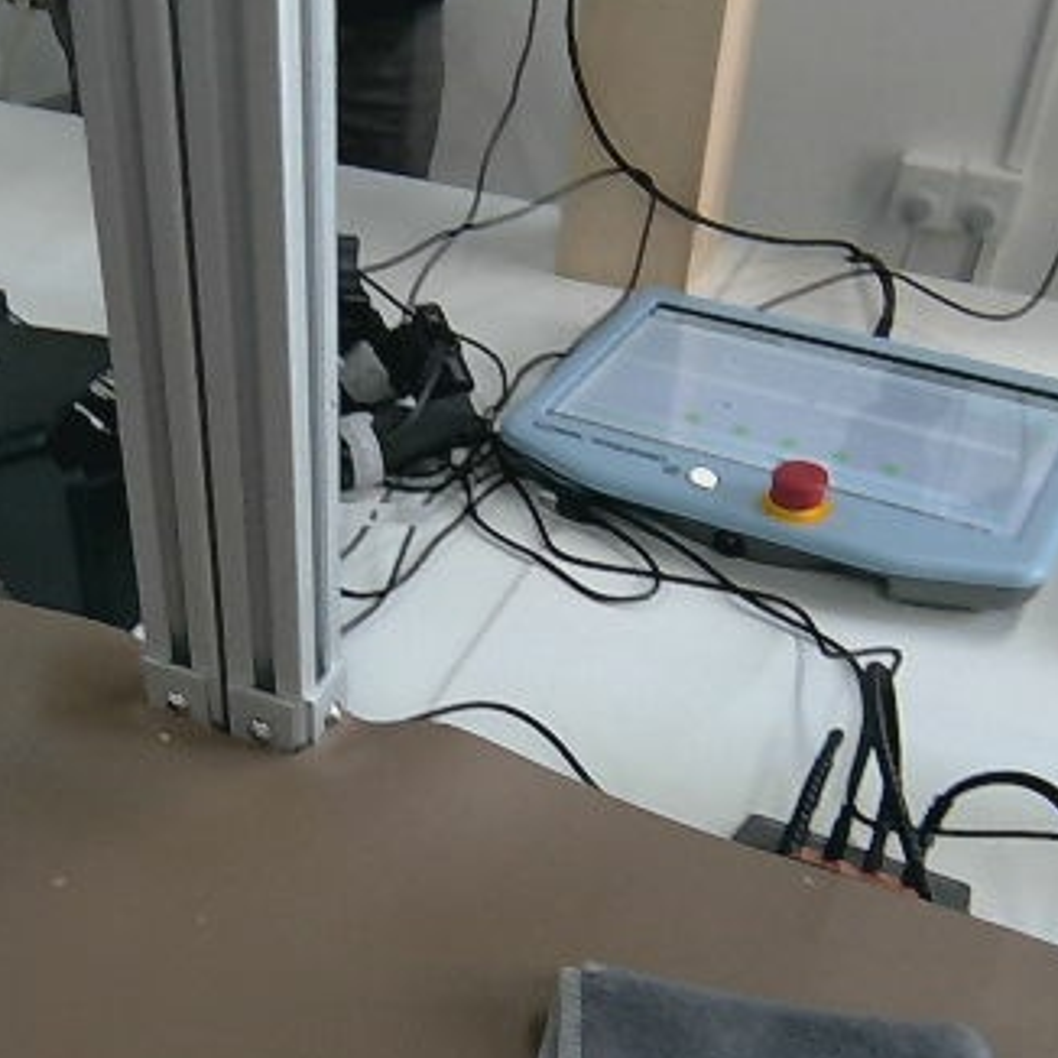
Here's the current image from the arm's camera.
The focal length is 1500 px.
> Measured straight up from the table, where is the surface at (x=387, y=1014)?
Approximately 0.0 cm
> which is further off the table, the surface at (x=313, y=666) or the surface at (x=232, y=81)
The surface at (x=232, y=81)
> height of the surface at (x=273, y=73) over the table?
Approximately 22.9 cm
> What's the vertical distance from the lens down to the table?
Approximately 36.2 cm
